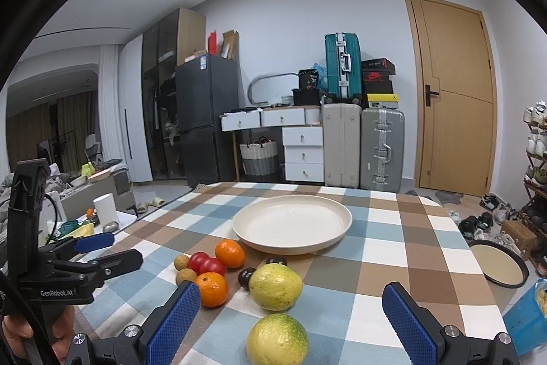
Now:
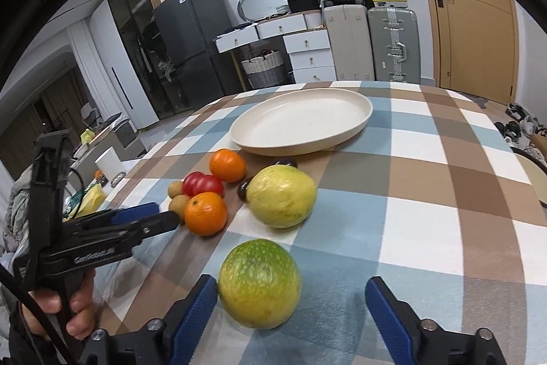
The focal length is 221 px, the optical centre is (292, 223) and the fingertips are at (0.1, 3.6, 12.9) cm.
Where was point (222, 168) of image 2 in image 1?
[227, 256]
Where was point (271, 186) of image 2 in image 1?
[271, 279]
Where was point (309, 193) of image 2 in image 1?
[298, 288]
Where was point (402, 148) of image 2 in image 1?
[372, 255]
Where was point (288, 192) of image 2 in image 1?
[283, 285]
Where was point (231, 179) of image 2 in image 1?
[232, 266]
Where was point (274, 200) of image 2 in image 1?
[273, 289]
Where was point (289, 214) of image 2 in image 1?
[282, 301]
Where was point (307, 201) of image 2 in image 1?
[295, 293]
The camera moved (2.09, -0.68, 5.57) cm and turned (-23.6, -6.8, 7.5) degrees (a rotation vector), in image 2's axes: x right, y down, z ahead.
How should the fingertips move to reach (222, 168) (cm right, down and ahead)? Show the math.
Match in image 1: (227, 256)
Lens distortion: small
Corrected for the turn = (227, 256) rotated by (23.6, 6.8, -7.5) degrees = (253, 170)
Shift in x = 253 − 222 = 31 px
Pixels from centre = 253 − 292 = -39 px
Depth = (focal length × move right − pixels from centre × move ahead) / shift = (221 × 2.09 − (-39) × 5.57) / 31 = (461.89 − (-217.23)) / 31 = 679.12 / 31 = 21.9 cm
Right of the camera ≈ -7.4 cm
Down from the camera ≈ -5.8 cm
From the fingertips = (right, down, depth) − fingertips = (-7.4, -5.8, 21.9) − (0.1, 3.6, 12.9) = (-7.5, -9.4, 9.0) cm
Would the fingertips close on that exact spot? no
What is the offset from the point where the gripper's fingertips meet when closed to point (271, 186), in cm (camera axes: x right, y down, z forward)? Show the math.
Match in image 1: (271, 279)
Lens distortion: small
Corrected for the turn = (271, 279) rotated by (23.6, 6.8, -7.5) degrees = (299, 187)
Shift in x = 299 − 271 = 28 px
Pixels from centre = 299 − 292 = 7 px
Depth = (focal length × move right − pixels from centre × move ahead) / shift = (221 × 2.09 − 7 × 5.57) / 28 = (461.89 − 38.99) / 28 = 422.9 / 28 = 15.1 cm
Right of the camera = (x − centre x) × depth / focal length = (271 − 292) × 15.1 / 221 = -1.4 cm
Down from the camera = (y − centre y) × depth / focal length = (186 − 223) × 15.1 / 221 = -2.5 cm
From the fingertips = (right, down, depth) − fingertips = (-1.4, -2.5, 15.1) − (0.1, 3.6, 12.9) = (-1.5, -6.1, 2.2) cm
Would the fingertips close on that exact spot? no
